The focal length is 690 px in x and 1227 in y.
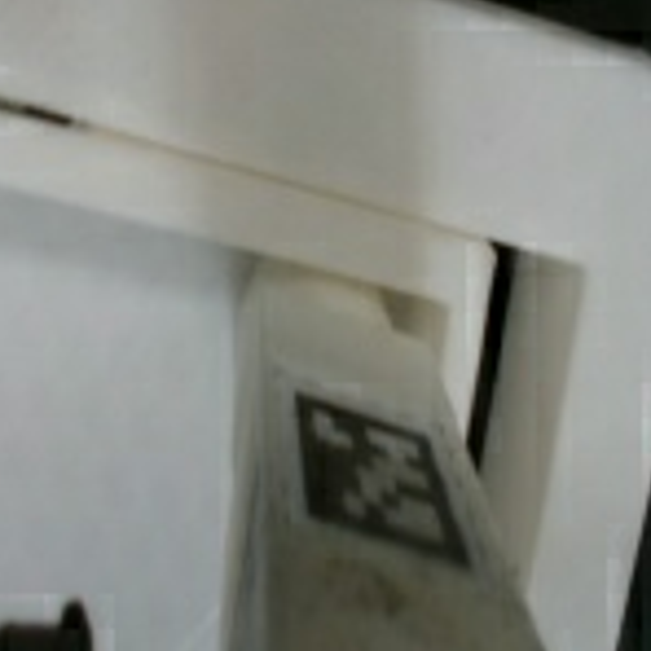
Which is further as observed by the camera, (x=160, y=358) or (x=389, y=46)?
(x=160, y=358)

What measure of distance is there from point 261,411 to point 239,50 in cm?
3.4

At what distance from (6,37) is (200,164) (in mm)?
30

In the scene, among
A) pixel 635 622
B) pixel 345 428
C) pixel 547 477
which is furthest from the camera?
pixel 635 622

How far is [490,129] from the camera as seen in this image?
4.46 inches

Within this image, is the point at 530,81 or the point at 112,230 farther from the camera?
the point at 112,230

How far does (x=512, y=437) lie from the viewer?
141 mm

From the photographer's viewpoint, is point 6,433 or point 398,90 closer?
point 398,90

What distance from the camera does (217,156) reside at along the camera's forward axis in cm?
11.0

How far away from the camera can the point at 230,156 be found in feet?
0.36

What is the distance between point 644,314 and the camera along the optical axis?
4.85 inches

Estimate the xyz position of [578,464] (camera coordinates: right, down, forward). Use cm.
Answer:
(4.7, 1.4, 12.8)

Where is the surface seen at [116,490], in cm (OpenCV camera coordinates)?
(-4.4, 2.0, 14.7)

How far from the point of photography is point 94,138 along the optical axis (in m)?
0.11

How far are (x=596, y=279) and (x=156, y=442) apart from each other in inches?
3.47

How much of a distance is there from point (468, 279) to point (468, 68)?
0.066 ft

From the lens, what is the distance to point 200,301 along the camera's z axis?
14.1 cm

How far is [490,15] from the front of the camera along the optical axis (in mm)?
110

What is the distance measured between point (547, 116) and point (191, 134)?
58mm

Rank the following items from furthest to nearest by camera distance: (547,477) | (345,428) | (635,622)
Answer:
(635,622) → (547,477) → (345,428)

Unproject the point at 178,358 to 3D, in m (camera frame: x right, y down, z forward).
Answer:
(-0.030, 0.004, 0.143)

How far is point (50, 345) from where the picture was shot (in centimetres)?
14.0

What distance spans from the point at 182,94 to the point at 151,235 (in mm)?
34
